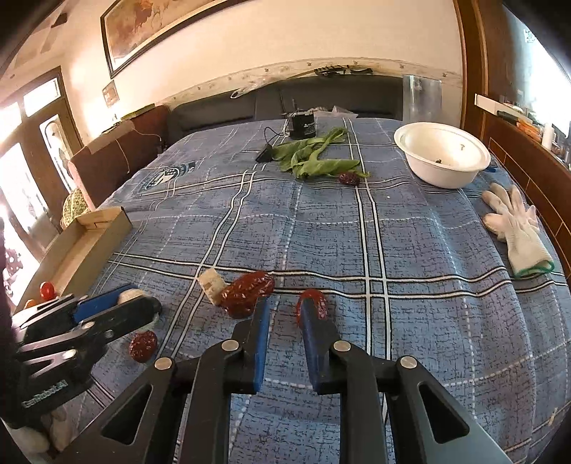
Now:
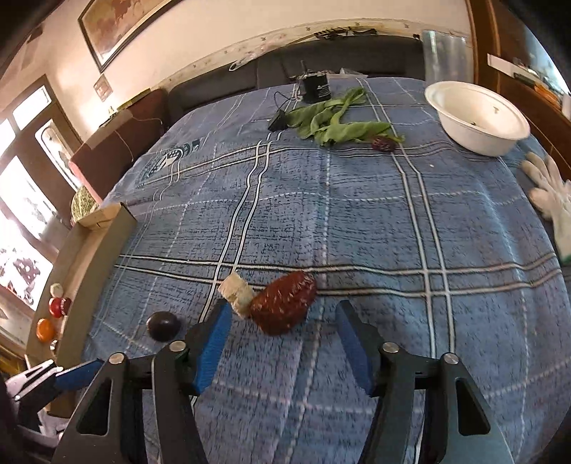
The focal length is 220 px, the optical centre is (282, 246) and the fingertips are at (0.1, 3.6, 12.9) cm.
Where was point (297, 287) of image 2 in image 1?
[258, 281]
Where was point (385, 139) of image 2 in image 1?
[352, 174]
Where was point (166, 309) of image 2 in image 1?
[152, 297]
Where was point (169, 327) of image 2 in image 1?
[152, 309]
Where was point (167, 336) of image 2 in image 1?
[150, 317]
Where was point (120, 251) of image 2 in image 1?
[115, 249]
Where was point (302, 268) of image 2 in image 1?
[265, 271]
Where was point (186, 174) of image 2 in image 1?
[180, 191]
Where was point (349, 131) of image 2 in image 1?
[322, 166]
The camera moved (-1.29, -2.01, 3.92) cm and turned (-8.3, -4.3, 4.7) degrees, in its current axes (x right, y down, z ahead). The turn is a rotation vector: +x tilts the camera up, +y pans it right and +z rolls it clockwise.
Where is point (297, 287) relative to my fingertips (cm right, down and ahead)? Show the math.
Match in image 1: (258, 281)
Lens distortion: small
With the camera's turn undone = (258, 281) rotated by (8.3, 4.3, -4.7) degrees = (276, 250)
Parallax in y = 250 - 287 = -37 px
Pixels from centre = 250 - 246 = 4 px
Depth = (focal length * move down - pixels from centre * move ahead) / parallax = (220 * (-2.01) - 4 * 3.92) / (-37) = (-442.2 - 15.68) / (-37) = -457.88 / (-37) = 12.4 cm
Right of the camera = (x - centre x) * depth / focal length = (297 - 282) * 12.4 / 220 = 0.8 cm
Down from the camera = (y - centre y) * depth / focal length = (287 - 246) * 12.4 / 220 = 2.3 cm
Offset = (right, down, depth) - fingertips = (0.8, 2.3, 12.4) - (0.1, 3.6, 12.9) = (0.7, -1.3, -0.5) cm
Between the fingers? maybe
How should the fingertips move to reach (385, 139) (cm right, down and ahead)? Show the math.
Match in image 1: (352, 174)
Lens distortion: too large to triangulate
Depth by eye: about 19.6 cm
Right of the camera: about 11.1 cm
Down from the camera: about -11.5 cm
Offset = (right, down, depth) - fingertips = (11.1, -11.5, 19.6) - (0.1, 3.6, 12.9) = (11.0, -15.1, 6.7) cm
Between the fingers? no
